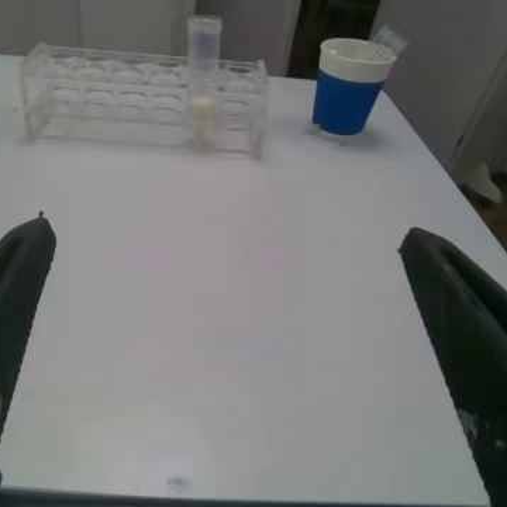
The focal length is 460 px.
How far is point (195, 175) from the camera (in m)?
0.43
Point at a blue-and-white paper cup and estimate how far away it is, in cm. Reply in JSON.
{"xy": [357, 61], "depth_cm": 44.9}
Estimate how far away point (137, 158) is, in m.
0.45
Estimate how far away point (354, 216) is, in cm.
40.3
